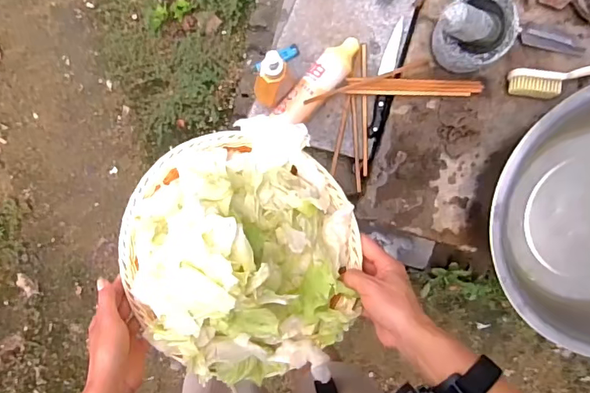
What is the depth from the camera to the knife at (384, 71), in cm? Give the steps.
Edges: (400, 18), (373, 140)
Real span parallel to the image plane ~ 22.9 cm
Span in pixels = sqrt((400 - 373)**2 + (140 - 18)**2) = 125 px
Focal length ~ 440 px
Distance = focal length * real span / span in pixels = 440 * 22.9 / 125 = 80.6 cm
